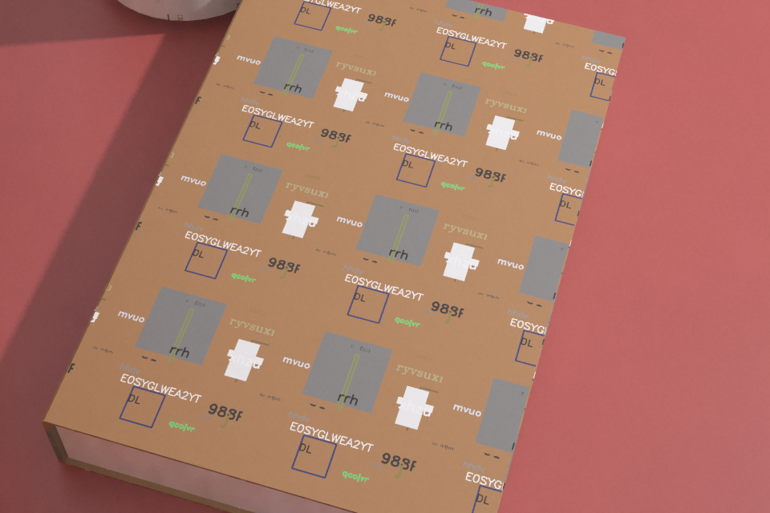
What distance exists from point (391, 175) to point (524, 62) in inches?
2.58

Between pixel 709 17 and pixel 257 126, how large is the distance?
18.3 cm

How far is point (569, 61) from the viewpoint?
474 millimetres

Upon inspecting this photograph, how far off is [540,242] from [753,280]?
3.18 inches

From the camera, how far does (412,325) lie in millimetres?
419

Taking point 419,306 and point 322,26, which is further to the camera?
point 322,26

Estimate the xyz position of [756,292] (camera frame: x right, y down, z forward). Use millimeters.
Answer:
(123, 12, 462)

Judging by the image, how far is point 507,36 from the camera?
0.479 metres

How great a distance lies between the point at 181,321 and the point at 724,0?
0.249 m

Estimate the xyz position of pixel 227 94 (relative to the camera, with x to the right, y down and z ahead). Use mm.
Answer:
(-52, -53, 463)

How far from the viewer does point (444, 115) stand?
0.460 m

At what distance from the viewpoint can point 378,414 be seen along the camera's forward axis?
40.3 cm

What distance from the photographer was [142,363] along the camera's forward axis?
41.0cm

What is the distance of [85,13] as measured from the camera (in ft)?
1.707

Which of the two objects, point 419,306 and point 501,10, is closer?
point 419,306

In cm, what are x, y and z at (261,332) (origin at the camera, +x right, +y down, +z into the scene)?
(-3.7, 2.3, 41.6)

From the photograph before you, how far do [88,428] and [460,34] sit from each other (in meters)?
0.185

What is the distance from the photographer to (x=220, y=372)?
0.409m

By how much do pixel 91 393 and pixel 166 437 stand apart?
2.7 cm

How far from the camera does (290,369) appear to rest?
16.14 inches
